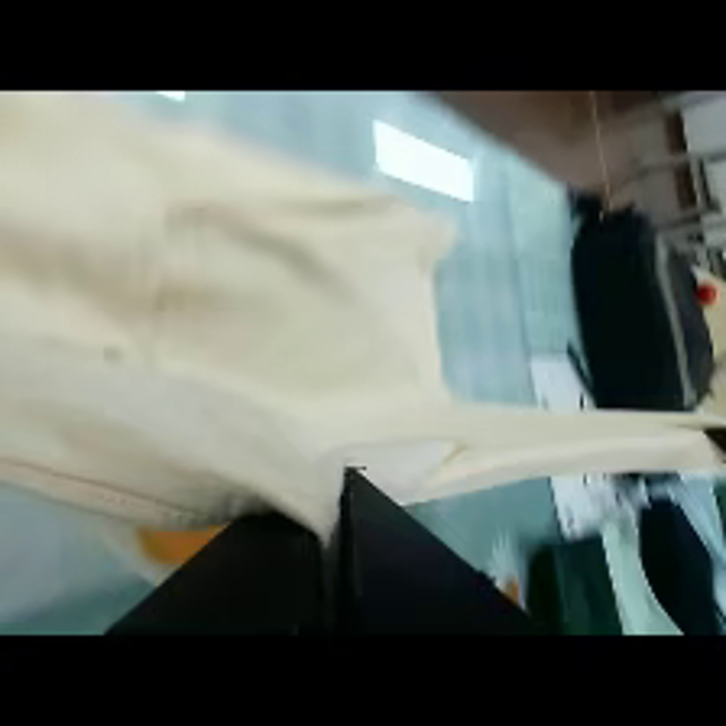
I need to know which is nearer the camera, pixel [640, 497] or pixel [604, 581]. Of pixel [640, 497] and pixel [604, 581], nearest the camera position is pixel [604, 581].
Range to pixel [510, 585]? Along the camera's viewing axis, pixel [510, 585] is 82.5 centimetres out.
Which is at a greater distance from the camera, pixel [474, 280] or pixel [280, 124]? Between pixel [474, 280] and pixel [280, 124], the object deeper in the scene is pixel [474, 280].
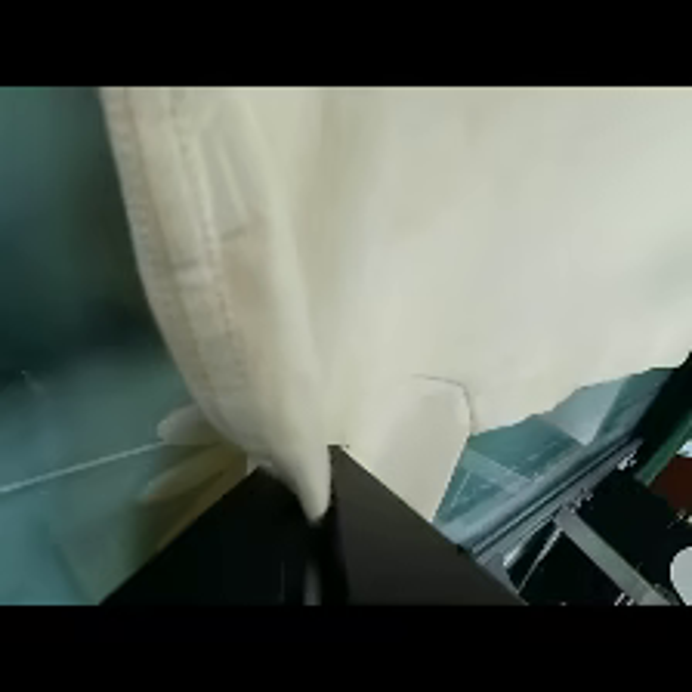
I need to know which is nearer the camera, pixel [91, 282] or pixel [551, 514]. Of pixel [91, 282] and pixel [551, 514], nearest the camera position is pixel [91, 282].
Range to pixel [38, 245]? Along the camera's viewing axis, pixel [38, 245] is 12.7 centimetres out.
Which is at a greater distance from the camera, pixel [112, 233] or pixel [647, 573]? Between pixel [112, 233] and pixel [647, 573], the object deeper in the scene is pixel [647, 573].
